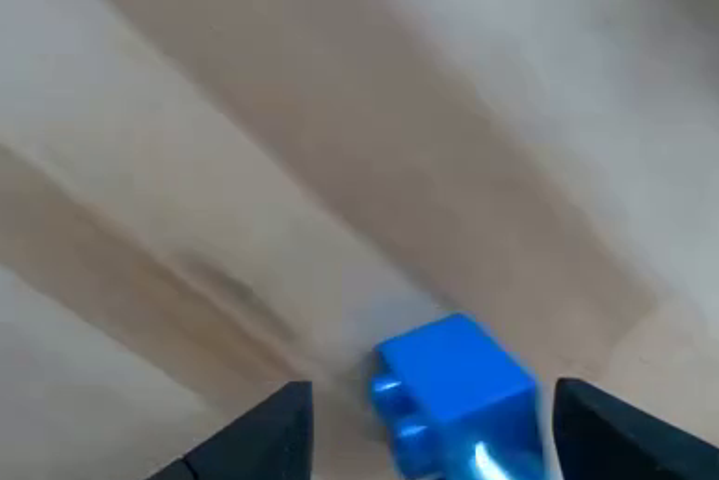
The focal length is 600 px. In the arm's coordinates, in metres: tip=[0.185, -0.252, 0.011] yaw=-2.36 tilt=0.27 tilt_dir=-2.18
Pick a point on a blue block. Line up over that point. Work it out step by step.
Blue block: pixel (452, 393)
Going straight down, the gripper lands at: (437, 404)
Gap right in the picture ≈ 0.001 m
Gap up in the picture ≈ 0.004 m
Picture right, in the arm's axes = (cos(yaw), sin(yaw)) = (cos(-2.36), sin(-2.36)) = (-0.710, -0.704)
Picture up, in the arm's axes = (-sin(yaw), cos(yaw)) = (0.704, -0.710)
Move = gap right × picture right + gap up × picture up = 0.001 × (-0.710, -0.704) + 0.004 × (0.704, -0.710) = (0.002, -0.004) m
New position = tip + move = (0.185, -0.252) + (0.002, -0.004) = (0.187, -0.256) m
Distance to move = √(0.002² + (-0.004)²) = 0.004 m
Lined up before the move (within 0.02 m)? 0.004 < 0.02, so yes
